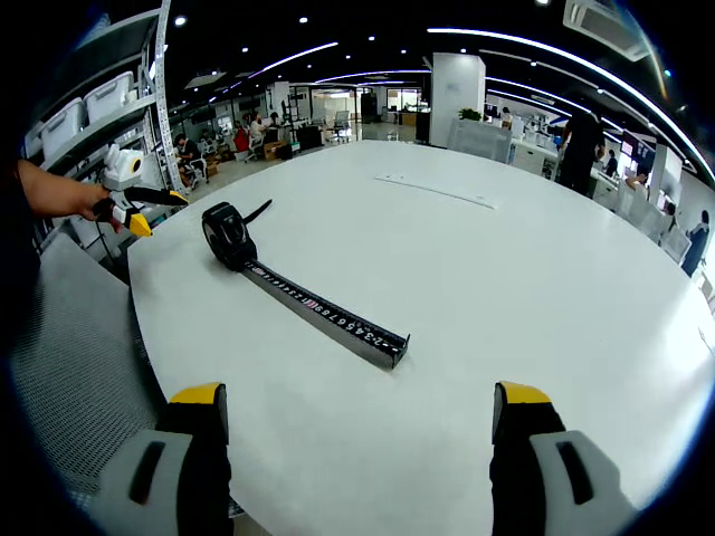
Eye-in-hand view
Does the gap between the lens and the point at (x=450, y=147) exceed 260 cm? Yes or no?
No
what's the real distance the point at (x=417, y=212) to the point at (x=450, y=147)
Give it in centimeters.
143 cm
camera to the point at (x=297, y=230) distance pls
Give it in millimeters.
370 mm
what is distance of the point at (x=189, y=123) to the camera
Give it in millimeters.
3833 mm
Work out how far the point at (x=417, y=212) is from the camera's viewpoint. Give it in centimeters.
41 cm
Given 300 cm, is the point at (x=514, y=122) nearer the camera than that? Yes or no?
No
